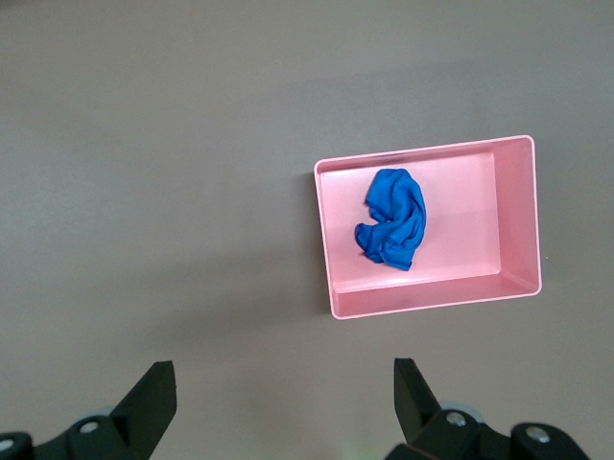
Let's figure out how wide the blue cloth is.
Just about 93 millimetres.

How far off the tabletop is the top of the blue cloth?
It reaches 42 millimetres.

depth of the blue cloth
Somewhere near 598 millimetres.

